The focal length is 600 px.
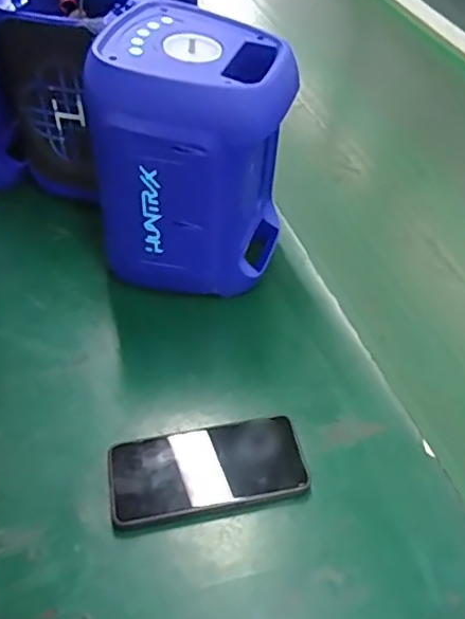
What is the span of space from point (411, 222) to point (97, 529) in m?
0.706

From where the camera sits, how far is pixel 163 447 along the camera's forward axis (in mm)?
533

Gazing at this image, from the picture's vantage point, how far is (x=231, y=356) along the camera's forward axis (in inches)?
24.47

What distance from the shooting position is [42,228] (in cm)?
75.2

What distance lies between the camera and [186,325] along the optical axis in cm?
65.6

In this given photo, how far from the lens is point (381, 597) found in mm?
452

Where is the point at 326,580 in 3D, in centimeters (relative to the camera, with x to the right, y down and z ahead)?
(7.4, 21.2, 46.0)

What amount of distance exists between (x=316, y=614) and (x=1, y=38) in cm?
64.4

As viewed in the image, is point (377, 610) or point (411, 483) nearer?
point (377, 610)

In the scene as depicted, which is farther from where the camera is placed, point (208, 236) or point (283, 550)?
point (208, 236)

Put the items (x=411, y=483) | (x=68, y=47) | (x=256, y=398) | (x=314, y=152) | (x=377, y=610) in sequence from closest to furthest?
(x=377, y=610) < (x=411, y=483) < (x=256, y=398) < (x=68, y=47) < (x=314, y=152)

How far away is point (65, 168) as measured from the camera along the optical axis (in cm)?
76.5

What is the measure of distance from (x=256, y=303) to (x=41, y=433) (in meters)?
0.262

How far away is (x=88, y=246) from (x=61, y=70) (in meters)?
0.193

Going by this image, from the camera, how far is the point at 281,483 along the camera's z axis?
1.636 feet

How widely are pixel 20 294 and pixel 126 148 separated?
22.5 centimetres

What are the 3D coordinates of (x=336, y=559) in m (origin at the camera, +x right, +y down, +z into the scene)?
(0.083, 0.200, 0.472)

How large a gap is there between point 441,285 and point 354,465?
27.1cm

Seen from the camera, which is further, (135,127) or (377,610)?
(135,127)

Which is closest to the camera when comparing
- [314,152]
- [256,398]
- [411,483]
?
[411,483]

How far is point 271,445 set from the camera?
1.722ft

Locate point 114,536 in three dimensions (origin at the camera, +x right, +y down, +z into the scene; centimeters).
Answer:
(-9.4, 18.4, 48.7)

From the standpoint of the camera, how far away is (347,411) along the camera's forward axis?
0.567 m
